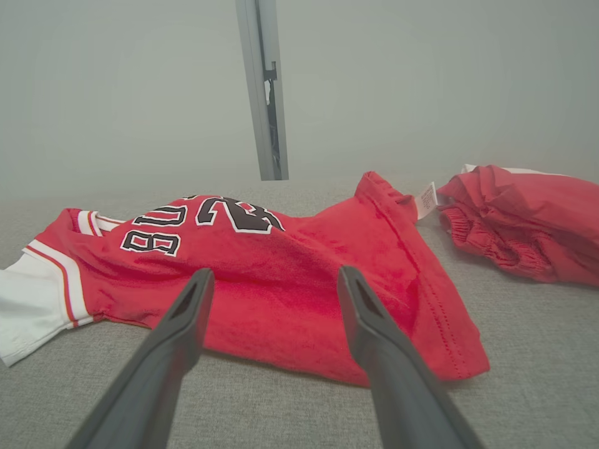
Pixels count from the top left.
What is the distance between the camera and the point at 483,55?
A: 62.1 cm B: 32.5 cm
-> A
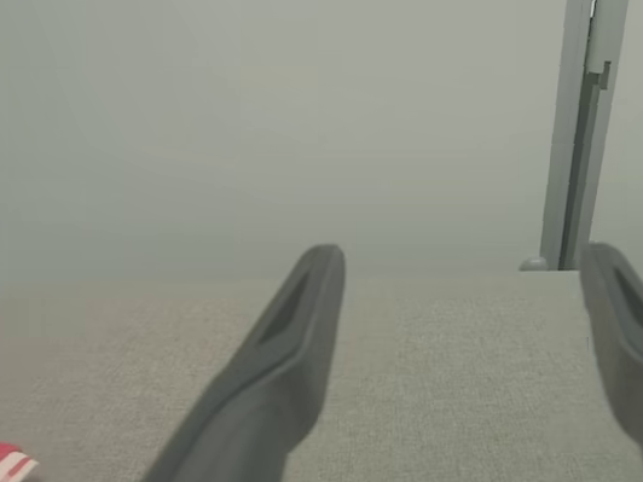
What is the distance between the camera and the point at 639,325?
A: 81.2 cm B: 7.6 cm C: 16.8 cm D: 36.9 cm
-> B
